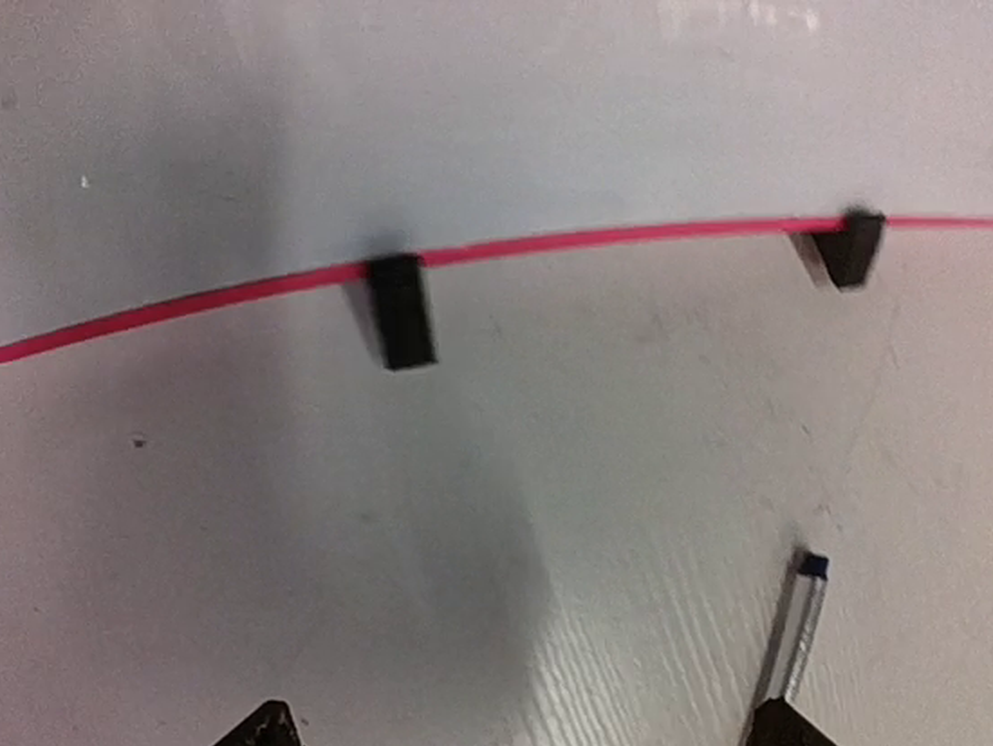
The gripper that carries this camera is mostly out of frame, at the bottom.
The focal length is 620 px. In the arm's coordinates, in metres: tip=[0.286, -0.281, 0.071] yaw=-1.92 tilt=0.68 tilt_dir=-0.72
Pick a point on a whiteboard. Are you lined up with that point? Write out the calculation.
Whiteboard: pixel (172, 149)
Spot straight below the gripper: (462, 654)
Error right in the picture ≈ -0.075 m
Error up in the picture ≈ 0.111 m
Picture right, in the arm's axes = (cos(yaw), sin(yaw)) = (cos(-1.92), sin(-1.92)) = (-0.342, -0.940)
Picture up, in the arm's axes = (-sin(yaw), cos(yaw)) = (0.940, -0.342)
Move = error right × picture right + error up × picture up = -0.075 × (-0.342, -0.940) + 0.111 × (0.940, -0.342) = (0.130, 0.033) m
New position = tip + move = (0.286, -0.281) + (0.130, 0.033) = (0.416, -0.248) m
Length of the move = √(0.130² + 0.033²) = 0.134 m
Lined up (within 0.02 m)? 0.134 ≥ 0.02, so no
